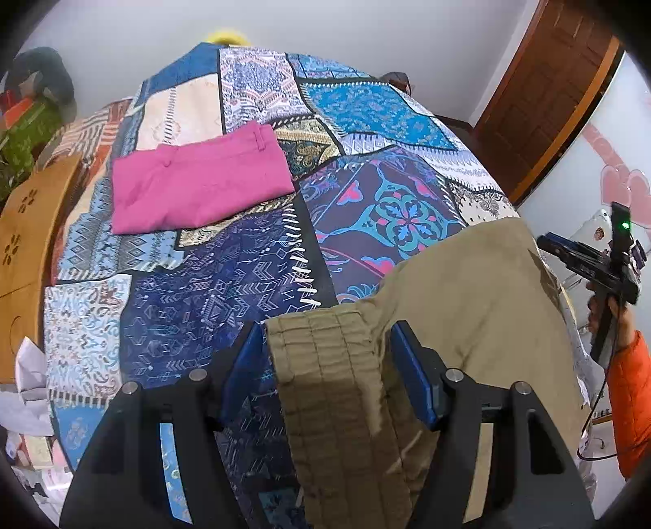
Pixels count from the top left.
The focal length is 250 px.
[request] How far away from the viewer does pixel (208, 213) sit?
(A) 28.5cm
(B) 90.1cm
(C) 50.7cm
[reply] A
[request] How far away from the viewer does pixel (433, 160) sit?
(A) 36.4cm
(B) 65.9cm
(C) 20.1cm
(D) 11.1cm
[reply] A
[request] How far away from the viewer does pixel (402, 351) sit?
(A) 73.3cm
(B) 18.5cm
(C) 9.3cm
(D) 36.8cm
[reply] C
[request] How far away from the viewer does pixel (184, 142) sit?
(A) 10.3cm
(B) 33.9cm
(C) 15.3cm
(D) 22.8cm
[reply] B
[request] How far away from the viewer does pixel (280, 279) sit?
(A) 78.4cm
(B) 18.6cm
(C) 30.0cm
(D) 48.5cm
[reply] B
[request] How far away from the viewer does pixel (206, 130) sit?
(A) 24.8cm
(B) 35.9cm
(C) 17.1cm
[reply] B
